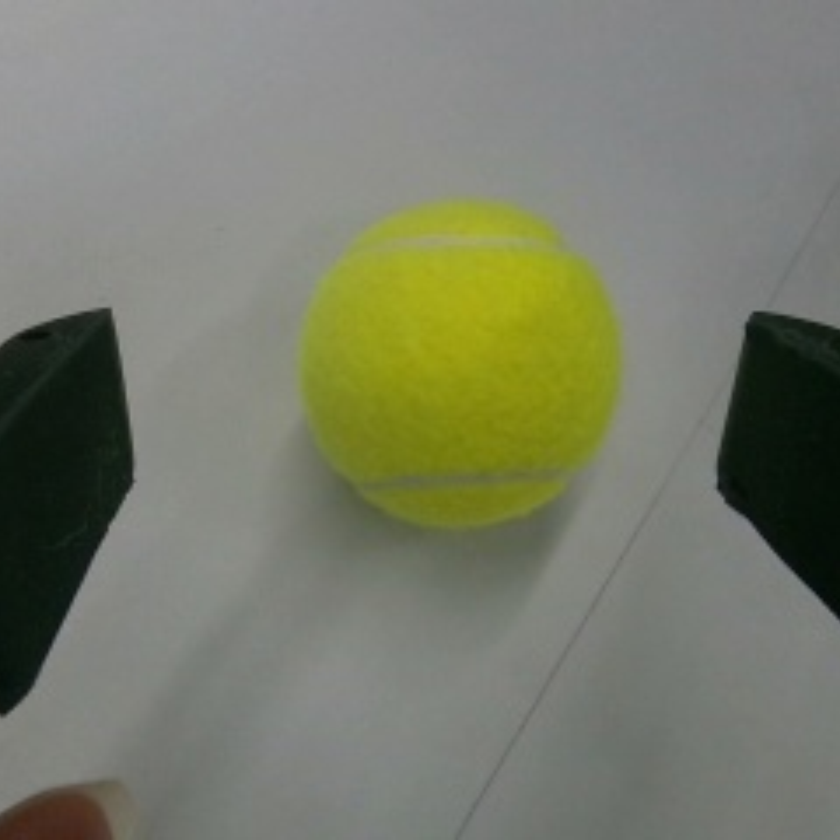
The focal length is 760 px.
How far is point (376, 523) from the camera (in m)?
0.178
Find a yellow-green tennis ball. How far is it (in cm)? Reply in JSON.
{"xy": [463, 334], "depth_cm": 13.0}
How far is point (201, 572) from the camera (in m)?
0.167
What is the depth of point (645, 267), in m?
0.226
